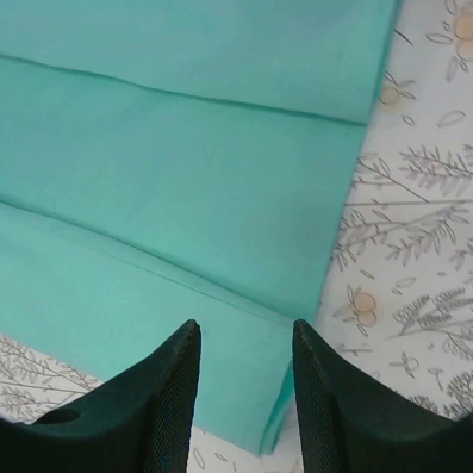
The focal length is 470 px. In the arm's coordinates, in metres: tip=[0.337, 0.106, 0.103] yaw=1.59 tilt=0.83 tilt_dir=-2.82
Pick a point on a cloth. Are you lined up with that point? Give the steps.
Cloth: pixel (110, 154)
Spot straight below the gripper: (304, 291)
Offset right in the picture: about -0.110 m
Offset up in the picture: about 0.073 m
Picture right, in the arm's axes = (cos(yaw), sin(yaw)) = (cos(1.59), sin(1.59)) = (-0.019, 1.000)
Picture up, in the arm's axes = (-sin(yaw), cos(yaw)) = (-1.000, -0.019)
Move = offset right * picture right + offset up * picture up = -0.110 * (-0.019, 1.000) + 0.073 * (-1.000, -0.019) = (-0.071, -0.111) m
New position = tip + move = (0.337, 0.106) + (-0.071, -0.111) = (0.266, -0.005) m
Distance to move = sqrt((-0.071)^2 + (-0.111)^2) = 0.132 m
Lined up (within 0.02 m)? 0.132 >= 0.02, so no
